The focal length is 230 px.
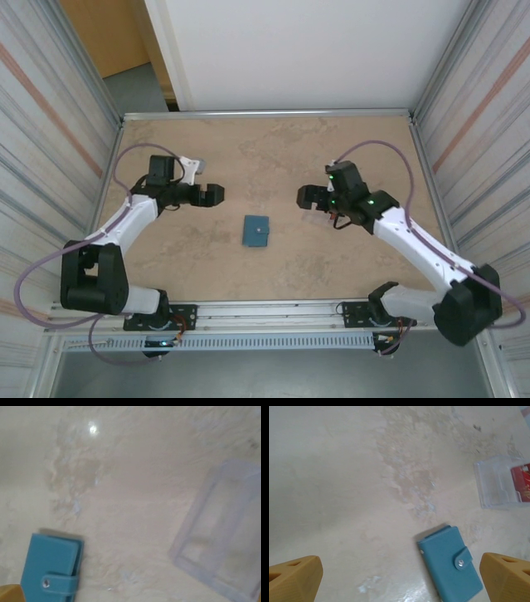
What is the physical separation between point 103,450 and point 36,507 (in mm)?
124

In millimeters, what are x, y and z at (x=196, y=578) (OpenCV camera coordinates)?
(67, 75, 230)

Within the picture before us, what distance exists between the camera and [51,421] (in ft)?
1.156

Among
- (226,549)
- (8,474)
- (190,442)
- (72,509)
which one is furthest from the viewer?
(8,474)

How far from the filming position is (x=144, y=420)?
29.0 centimetres

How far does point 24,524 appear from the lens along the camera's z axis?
335 mm

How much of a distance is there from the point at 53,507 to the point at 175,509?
16.7 cm

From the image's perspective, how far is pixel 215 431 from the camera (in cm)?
25.2

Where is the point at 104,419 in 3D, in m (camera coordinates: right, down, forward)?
(-0.034, -0.111, 0.314)

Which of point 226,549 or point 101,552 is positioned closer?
point 226,549

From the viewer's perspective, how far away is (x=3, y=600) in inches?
3.24

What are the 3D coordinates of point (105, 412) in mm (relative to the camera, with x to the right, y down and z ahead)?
(-33, -122, 316)

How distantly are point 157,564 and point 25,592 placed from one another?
0.168 m

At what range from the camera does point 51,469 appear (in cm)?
33.5

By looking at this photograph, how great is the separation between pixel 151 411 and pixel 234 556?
19.3 centimetres

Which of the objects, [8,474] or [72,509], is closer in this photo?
[72,509]

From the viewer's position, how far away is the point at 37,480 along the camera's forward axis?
0.341 meters

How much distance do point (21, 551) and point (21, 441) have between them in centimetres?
16.9

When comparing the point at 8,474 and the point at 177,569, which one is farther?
the point at 8,474

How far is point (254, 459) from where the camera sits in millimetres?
230

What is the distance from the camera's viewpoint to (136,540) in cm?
26.3

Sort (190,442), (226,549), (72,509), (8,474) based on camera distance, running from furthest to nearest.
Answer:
1. (8,474)
2. (72,509)
3. (190,442)
4. (226,549)

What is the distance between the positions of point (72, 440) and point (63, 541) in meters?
0.142
